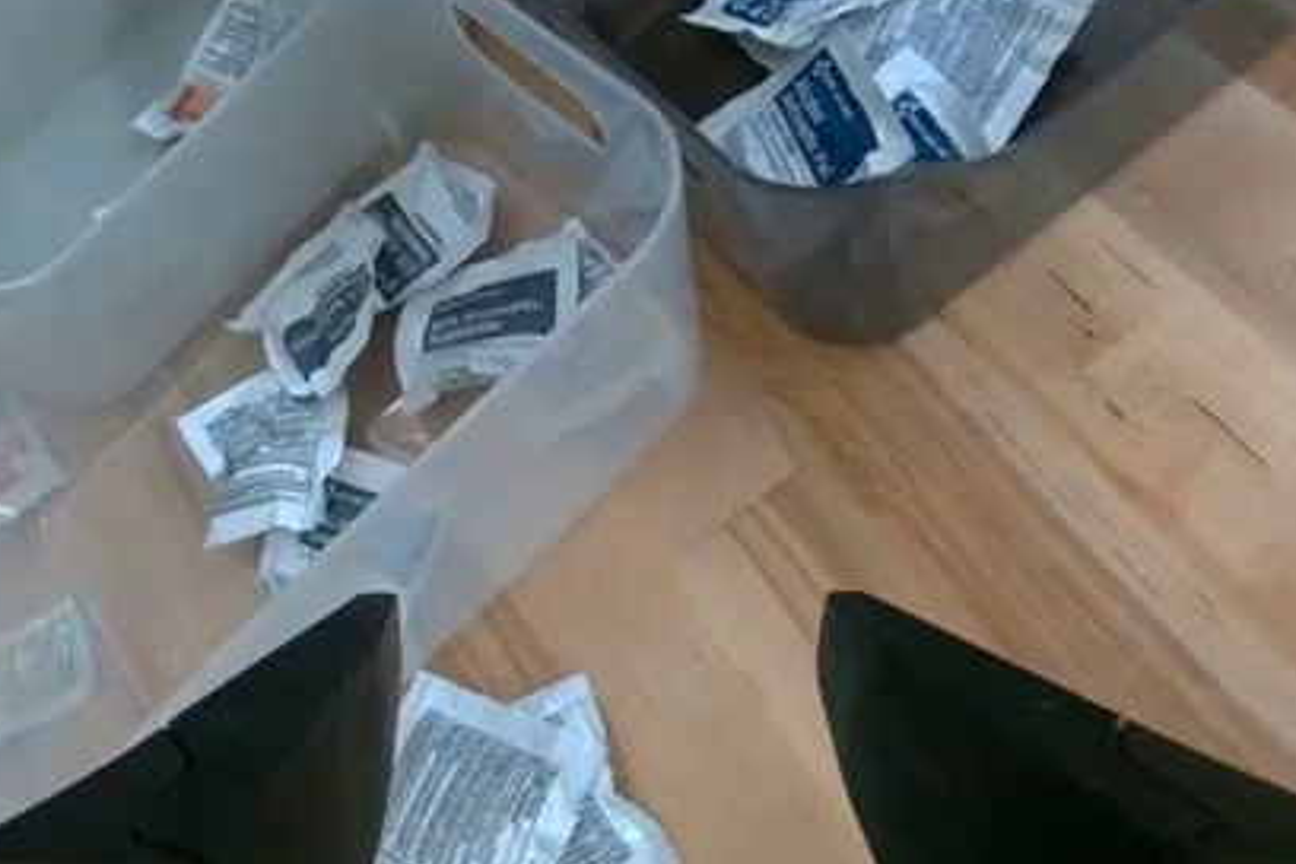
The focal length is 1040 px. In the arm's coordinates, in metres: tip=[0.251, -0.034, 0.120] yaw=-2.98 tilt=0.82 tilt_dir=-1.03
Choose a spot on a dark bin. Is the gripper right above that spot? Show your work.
Dark bin: at (891, 249)
Going straight down, the gripper lands at: (804, 762)
Offset right in the picture ≈ 0.032 m
Offset up in the picture ≈ 0.092 m
Picture right, in the arm's axes = (cos(yaw), sin(yaw)) = (cos(-2.98), sin(-2.98)) = (-0.987, -0.161)
Picture up, in the arm's axes = (-sin(yaw), cos(yaw)) = (0.161, -0.987)
Move = offset right × picture right + offset up × picture up = 0.032 × (-0.987, -0.161) + 0.092 × (0.161, -0.987) = (-0.017, -0.096) m
Goal = tip + move = (0.251, -0.034) + (-0.017, -0.096) = (0.234, -0.130) m
Length of the move = √((-0.017)² + (-0.096)²) = 0.097 m
Lined up (within 0.02 m)? 0.097 ≥ 0.02, so no
